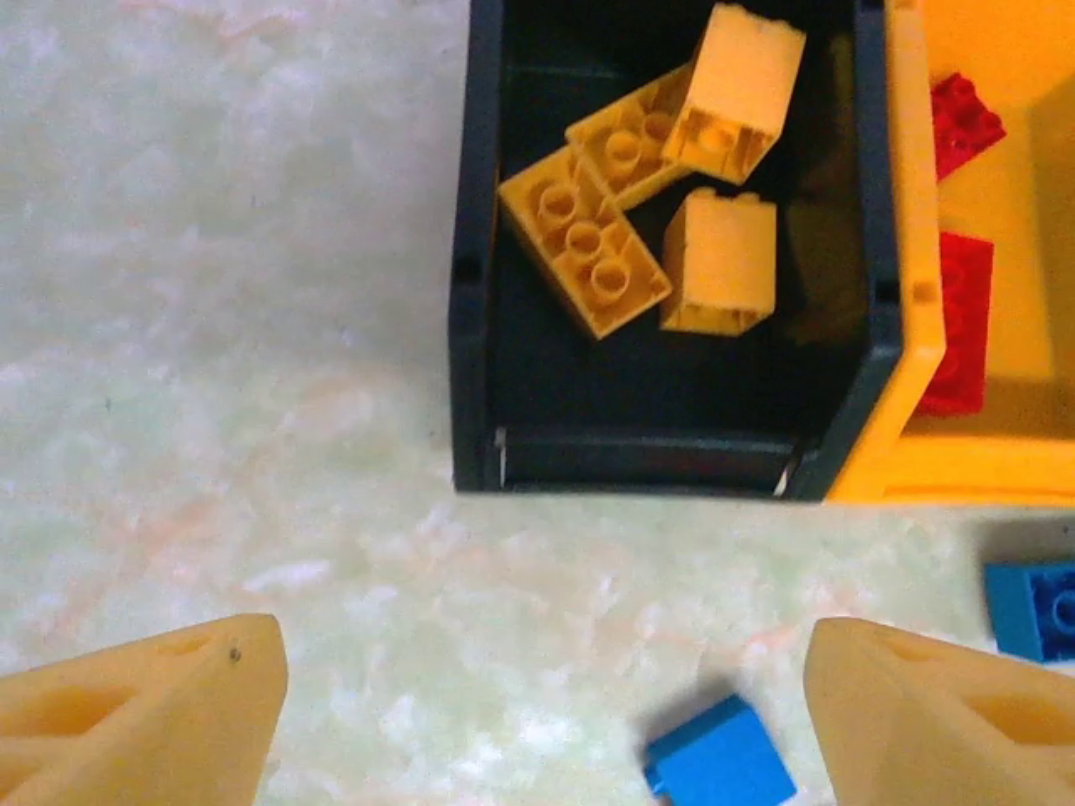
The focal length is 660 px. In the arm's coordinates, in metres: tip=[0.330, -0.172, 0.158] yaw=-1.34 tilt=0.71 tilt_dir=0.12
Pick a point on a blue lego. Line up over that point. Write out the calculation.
Blue lego: pixel (718, 759)
Spot straight below the gripper: (507, 563)
Offset right in the image: about 0.071 m
Offset up in the image: about -0.062 m
Image right, in the arm's axes = (cos(yaw), sin(yaw)) = (cos(-1.34), sin(-1.34)) = (0.229, -0.973)
Image up, in the arm's axes = (-sin(yaw), cos(yaw)) = (0.973, 0.229)
Move = offset right * image right + offset up * image up = 0.071 * (0.229, -0.973) + (-0.062) * (0.973, 0.229) = (-0.044, -0.083) m
Target = tip + move = (0.330, -0.172) + (-0.044, -0.083) = (0.286, -0.255) m
Length of the move = sqrt((-0.044)^2 + (-0.083)^2) = 0.094 m
Lined up to begin with (within 0.02 m)? 0.094 >= 0.02, so no
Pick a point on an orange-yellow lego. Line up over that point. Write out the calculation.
Orange-yellow lego: pixel (718, 239)
Spot straight below the gripper: (507, 563)
Offset right in the image: about 0.068 m
Offset up in the image: about 0.109 m
Image right, in the arm's axes = (cos(yaw), sin(yaw)) = (cos(-1.34), sin(-1.34)) = (0.229, -0.973)
Image up, in the arm's axes = (-sin(yaw), cos(yaw)) = (0.973, 0.229)
Move = offset right * image right + offset up * image up = 0.068 * (0.229, -0.973) + 0.109 * (0.973, 0.229) = (0.122, -0.041) m
Target = tip + move = (0.330, -0.172) + (0.122, -0.041) = (0.452, -0.213) m
Length of the move = sqrt(0.122^2 + (-0.041)^2) = 0.129 m
Lined up to begin with (within 0.02 m)? 0.129 >= 0.02, so no
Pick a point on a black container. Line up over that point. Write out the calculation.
Black container: pixel (760, 412)
Spot straight below the gripper: (507, 563)
Offset right in the image: about 0.091 m
Offset up in the image: about 0.056 m
Image right, in the arm's axes = (cos(yaw), sin(yaw)) = (cos(-1.34), sin(-1.34)) = (0.229, -0.973)
Image up, in the arm's axes = (-sin(yaw), cos(yaw)) = (0.973, 0.229)
Move = offset right * image right + offset up * image up = 0.091 * (0.229, -0.973) + 0.056 * (0.973, 0.229) = (0.075, -0.076) m
Target = tip + move = (0.330, -0.172) + (0.075, -0.076) = (0.405, -0.248) m
Length of the move = sqrt(0.075^2 + (-0.076)^2) = 0.107 m
Lined up to begin with (within 0.02 m)? 0.107 >= 0.02, so no
